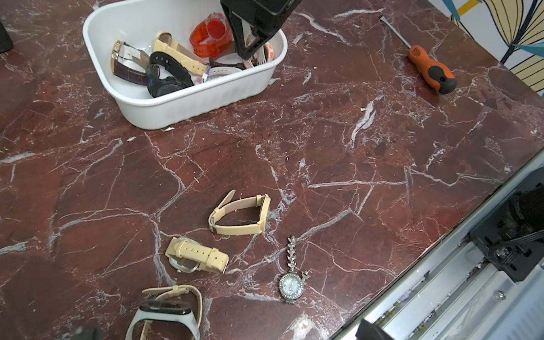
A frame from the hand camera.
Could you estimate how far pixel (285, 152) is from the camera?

37.7 cm

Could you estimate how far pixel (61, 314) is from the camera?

21.9 cm

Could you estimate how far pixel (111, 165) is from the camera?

29.7 cm

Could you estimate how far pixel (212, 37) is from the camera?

41.1 cm

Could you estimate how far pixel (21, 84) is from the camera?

31.0 cm

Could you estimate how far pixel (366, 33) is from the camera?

55.2 cm

